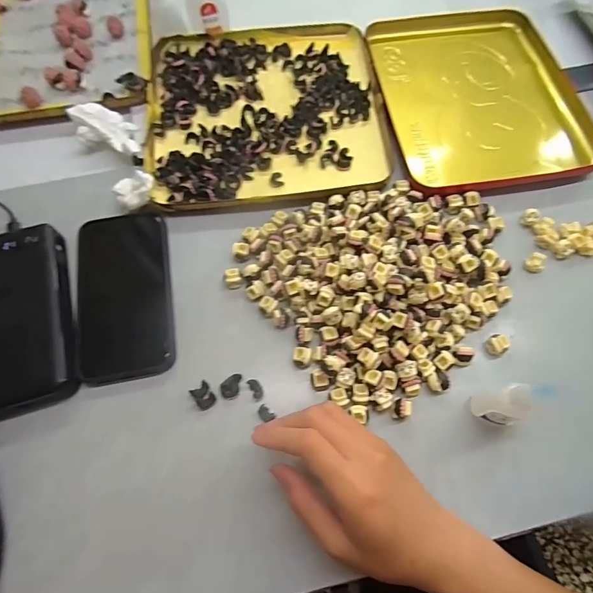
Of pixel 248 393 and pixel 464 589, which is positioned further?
pixel 248 393

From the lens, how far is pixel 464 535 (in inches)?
9.10

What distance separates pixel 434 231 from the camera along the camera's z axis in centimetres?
34.1

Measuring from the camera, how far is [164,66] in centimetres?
46.6

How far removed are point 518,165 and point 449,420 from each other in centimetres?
26.9

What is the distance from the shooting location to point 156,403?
1.014 feet

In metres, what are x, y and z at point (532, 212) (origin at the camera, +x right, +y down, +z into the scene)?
(0.224, -0.078, 0.357)

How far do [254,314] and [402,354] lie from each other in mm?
133

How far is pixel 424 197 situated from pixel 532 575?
1.025 ft

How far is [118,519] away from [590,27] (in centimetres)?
69.2

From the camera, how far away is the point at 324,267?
329mm

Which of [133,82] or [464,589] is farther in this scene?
[133,82]

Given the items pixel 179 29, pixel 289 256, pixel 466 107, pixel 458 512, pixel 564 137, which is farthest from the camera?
pixel 179 29

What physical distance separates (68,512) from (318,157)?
37.4 centimetres

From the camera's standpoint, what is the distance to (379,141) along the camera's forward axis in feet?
1.343

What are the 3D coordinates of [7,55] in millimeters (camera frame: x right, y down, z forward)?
(-335, -278, 488)

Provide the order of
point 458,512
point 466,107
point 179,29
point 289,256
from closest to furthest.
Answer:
point 458,512, point 289,256, point 466,107, point 179,29

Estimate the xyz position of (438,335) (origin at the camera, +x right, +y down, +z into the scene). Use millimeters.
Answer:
(114, 32, 299)

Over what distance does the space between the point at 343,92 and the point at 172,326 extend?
31.3cm

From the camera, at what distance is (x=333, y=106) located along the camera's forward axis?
16.98 inches

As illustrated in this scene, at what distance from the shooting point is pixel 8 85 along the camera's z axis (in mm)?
462

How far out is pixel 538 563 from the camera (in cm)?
65.5

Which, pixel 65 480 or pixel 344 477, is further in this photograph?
pixel 65 480
